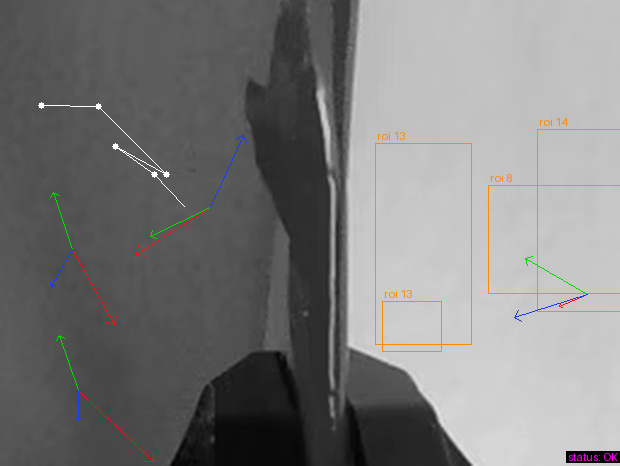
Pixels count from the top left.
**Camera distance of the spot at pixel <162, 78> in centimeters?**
~14.6 centimetres

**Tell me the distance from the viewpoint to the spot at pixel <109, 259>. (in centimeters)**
~15.2 centimetres

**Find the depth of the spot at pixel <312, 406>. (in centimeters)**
~7.1 centimetres

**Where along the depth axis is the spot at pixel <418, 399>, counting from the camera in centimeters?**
~7.5 centimetres

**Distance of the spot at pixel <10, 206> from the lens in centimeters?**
~15.1 centimetres

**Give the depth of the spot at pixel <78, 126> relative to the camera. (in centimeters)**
~14.8 centimetres

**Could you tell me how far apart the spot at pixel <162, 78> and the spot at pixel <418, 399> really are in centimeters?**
~8.5 centimetres

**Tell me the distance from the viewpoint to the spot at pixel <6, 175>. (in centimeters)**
~15.0 centimetres

